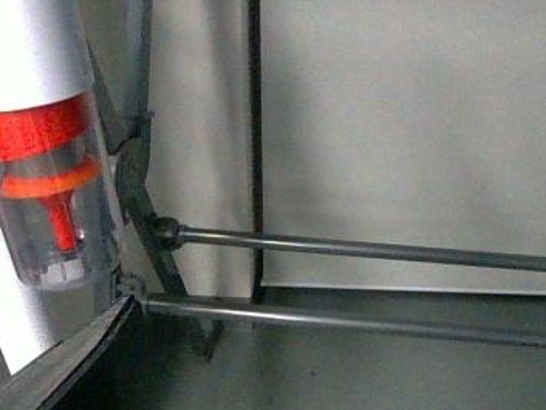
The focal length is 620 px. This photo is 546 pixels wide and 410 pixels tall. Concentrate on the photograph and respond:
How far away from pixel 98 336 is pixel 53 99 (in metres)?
0.38

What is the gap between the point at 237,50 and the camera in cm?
127.9

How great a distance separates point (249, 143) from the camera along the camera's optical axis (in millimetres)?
1393

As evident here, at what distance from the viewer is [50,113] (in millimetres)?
445

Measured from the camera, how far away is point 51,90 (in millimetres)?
438

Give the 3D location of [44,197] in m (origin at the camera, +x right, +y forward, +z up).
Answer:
(-0.169, 0.475, 0.006)

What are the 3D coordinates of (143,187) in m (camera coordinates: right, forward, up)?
(-0.193, 0.950, 0.026)

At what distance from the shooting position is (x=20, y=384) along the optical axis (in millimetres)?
80

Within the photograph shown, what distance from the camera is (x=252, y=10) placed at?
130.1 centimetres

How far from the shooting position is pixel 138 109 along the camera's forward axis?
899mm

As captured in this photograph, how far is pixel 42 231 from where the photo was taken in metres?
0.49

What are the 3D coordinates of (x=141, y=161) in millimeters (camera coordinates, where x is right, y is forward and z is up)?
(-186, 905, 62)

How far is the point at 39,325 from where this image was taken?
537 mm

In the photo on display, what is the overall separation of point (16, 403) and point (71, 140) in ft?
1.35
